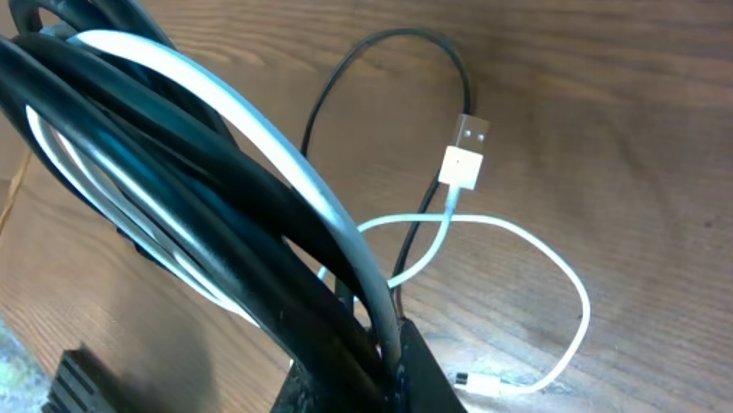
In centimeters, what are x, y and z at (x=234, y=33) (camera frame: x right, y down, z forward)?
(-15.5, -20.2, 53.6)

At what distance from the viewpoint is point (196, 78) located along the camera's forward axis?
71 mm

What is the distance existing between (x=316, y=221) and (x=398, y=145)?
1.034 feet

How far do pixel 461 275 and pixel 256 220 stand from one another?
0.278 meters

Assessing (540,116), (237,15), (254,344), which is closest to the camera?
(540,116)

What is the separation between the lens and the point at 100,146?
0.064 metres

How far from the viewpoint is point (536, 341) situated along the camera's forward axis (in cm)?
29.8

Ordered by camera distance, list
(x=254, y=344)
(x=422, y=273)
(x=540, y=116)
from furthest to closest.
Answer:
(x=254, y=344) > (x=422, y=273) > (x=540, y=116)

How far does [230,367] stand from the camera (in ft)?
1.429

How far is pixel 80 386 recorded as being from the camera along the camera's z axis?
525 mm

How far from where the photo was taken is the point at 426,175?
14.28 inches

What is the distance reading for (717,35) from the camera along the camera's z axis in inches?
10.90

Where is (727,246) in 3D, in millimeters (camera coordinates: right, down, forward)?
(194, 21, 256)

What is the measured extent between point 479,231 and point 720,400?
15.5 centimetres

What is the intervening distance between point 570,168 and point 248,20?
0.392 m

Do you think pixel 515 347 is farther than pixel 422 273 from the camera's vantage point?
No

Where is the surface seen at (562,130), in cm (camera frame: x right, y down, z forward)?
(13.0, -5.1, 31.5)

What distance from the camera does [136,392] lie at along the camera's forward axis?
1.643ft

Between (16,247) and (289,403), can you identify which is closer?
(289,403)

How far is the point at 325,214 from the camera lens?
73 millimetres

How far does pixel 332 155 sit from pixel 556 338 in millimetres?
231

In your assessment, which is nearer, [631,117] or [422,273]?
[631,117]

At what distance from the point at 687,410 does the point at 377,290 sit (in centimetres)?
25.9
